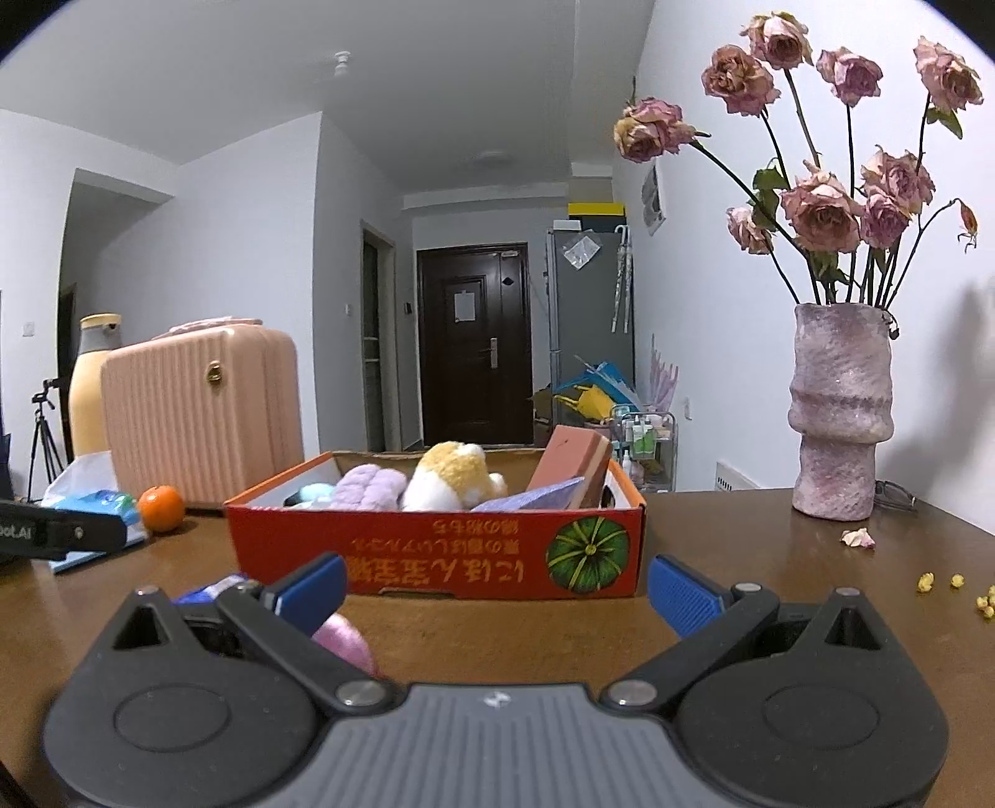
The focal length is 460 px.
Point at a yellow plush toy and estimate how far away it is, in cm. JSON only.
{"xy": [451, 478], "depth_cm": 39.2}
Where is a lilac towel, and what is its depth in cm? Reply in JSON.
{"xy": [367, 486], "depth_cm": 38.4}
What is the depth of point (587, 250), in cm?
285.5
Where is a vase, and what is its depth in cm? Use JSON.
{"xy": [841, 385], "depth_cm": 39.3}
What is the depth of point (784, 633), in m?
0.076
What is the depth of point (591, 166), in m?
3.308
